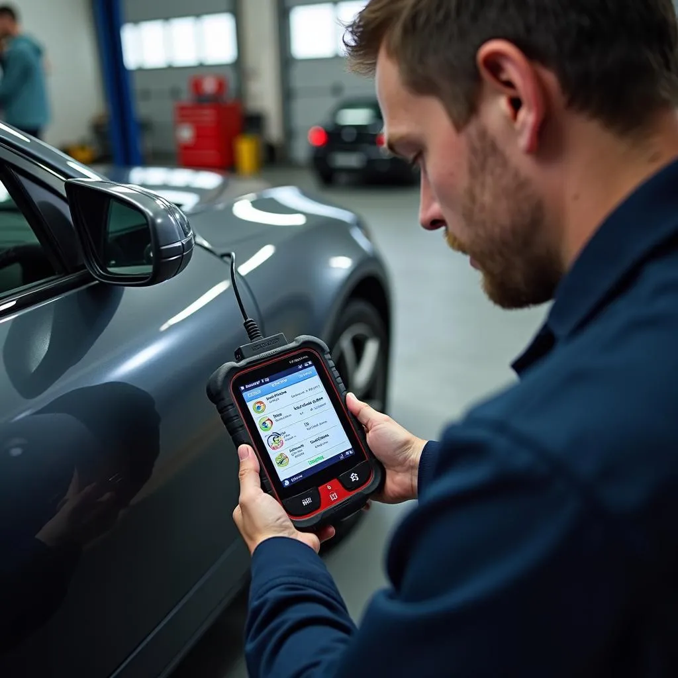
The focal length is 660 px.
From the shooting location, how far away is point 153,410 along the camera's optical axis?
1092mm

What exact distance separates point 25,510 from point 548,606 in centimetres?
67

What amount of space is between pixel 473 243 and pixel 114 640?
820 millimetres

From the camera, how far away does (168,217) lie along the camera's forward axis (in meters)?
1.09

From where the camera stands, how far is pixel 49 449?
907mm

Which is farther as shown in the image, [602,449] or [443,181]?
[443,181]

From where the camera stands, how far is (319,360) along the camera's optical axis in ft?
4.01

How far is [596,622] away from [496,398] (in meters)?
0.19

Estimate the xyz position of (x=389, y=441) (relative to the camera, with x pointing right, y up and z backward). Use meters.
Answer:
(0.09, -0.19, -1.19)

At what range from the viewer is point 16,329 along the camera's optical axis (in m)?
0.99

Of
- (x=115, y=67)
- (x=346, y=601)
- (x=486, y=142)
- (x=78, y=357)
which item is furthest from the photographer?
(x=115, y=67)

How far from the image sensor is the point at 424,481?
1.07 metres

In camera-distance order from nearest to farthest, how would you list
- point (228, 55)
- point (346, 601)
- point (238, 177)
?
1. point (346, 601)
2. point (238, 177)
3. point (228, 55)

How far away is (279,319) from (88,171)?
49 cm

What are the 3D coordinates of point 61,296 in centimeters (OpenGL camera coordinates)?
(-46, 7, -110)

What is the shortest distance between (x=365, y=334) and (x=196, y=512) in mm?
971

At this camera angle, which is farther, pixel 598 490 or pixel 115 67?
pixel 115 67

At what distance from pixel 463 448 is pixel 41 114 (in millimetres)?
6027

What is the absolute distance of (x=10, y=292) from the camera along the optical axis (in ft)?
3.50

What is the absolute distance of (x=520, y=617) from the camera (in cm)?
52

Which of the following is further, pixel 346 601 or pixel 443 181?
pixel 346 601

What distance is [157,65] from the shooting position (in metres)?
11.9

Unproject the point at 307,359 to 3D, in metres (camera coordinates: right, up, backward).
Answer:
(-0.06, -0.04, -1.21)
